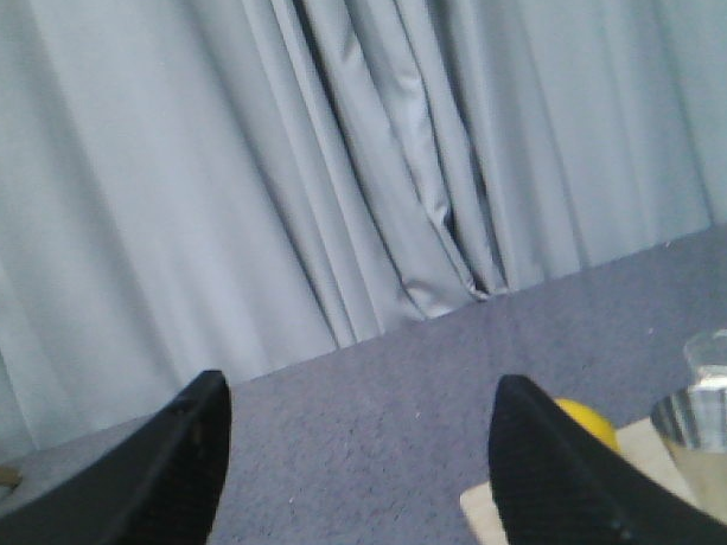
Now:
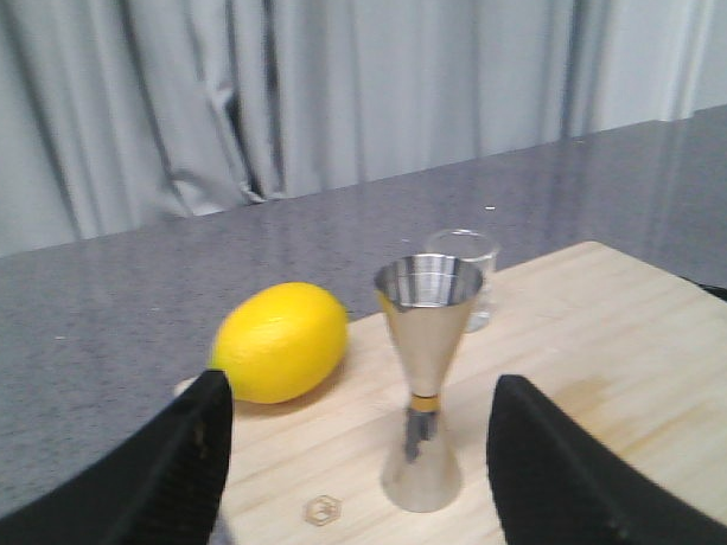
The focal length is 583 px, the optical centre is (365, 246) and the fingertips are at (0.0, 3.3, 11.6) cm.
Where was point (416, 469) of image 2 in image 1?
out of view
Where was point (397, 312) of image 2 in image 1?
[679, 447]
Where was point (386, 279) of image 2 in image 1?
[660, 414]
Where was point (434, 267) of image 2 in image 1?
[711, 400]
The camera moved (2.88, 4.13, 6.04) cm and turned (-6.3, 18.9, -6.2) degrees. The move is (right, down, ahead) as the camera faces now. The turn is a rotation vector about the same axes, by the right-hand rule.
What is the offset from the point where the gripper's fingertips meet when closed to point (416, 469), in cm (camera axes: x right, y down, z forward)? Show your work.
In image 1: out of view, so can't triangulate
Depth by eye ~ 28.5 cm
Right of the camera = (x - centre x) * depth / focal length = (416 - 365) * 28.5 / 583 = 2.5 cm
Down from the camera = (y - centre y) * depth / focal length = (469 - 246) * 28.5 / 583 = 10.9 cm
From the fingertips = (right, down, depth) - fingertips = (2.5, 10.9, 28.5) - (0.0, 3.3, 11.6) = (2.5, 7.6, 16.9) cm
Is that point where the fingertips would close? no
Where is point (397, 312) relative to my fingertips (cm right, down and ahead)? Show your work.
In image 1: (679, 447)
Lens distortion: small
Corrected for the turn = (679, 447) rotated by (6.3, -18.9, 6.2) degrees = (440, 379)
Shift in y = 379 - 312 = 67 px
Pixels from centre = 379 - 246 = 133 px
Depth = (focal length * move down - pixels from centre * move ahead) / shift = (583 * 4.13 - 133 * 6.04) / 67 = (2407.79 - 803.32) / 67 = 1604.47 / 67 = 23.9 cm
Right of the camera = (x - centre x) * depth / focal length = (397 - 365) * 23.9 / 583 = 1.3 cm
Down from the camera = (y - centre y) * depth / focal length = (312 - 246) * 23.9 / 583 = 2.7 cm
From the fingertips = (right, down, depth) - fingertips = (1.3, 2.7, 23.9) - (0.0, 3.3, 11.6) = (1.3, -0.6, 12.3) cm
Is that point where the fingertips would close? no
